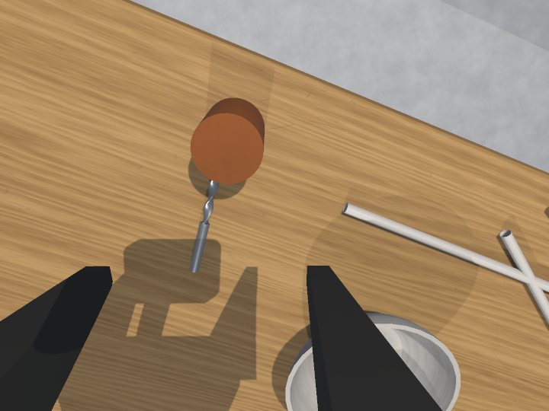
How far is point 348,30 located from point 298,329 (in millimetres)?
919

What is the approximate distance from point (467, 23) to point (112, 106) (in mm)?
1059

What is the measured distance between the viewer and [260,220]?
0.250 m

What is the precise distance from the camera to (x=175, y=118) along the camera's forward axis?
0.224 meters

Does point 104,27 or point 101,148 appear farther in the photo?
point 101,148

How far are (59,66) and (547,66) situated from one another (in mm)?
1219

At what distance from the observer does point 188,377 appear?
0.302 metres

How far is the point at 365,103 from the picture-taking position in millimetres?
222

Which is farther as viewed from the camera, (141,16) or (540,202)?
(540,202)

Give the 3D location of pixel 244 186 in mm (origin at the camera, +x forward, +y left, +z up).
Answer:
(240, 18, 12)

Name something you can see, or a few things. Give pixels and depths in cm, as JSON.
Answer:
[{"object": "cylinder", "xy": [229, 141], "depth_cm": 18.4}]

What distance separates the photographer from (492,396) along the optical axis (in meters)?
0.313

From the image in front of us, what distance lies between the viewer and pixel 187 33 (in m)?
0.206

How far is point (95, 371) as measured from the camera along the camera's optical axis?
11.74 inches

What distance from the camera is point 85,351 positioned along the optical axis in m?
0.290

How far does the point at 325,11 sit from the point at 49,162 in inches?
36.49

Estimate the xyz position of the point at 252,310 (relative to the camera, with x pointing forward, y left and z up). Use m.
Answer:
(0.277, 0.016, -0.073)

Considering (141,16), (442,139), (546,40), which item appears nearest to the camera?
(141,16)
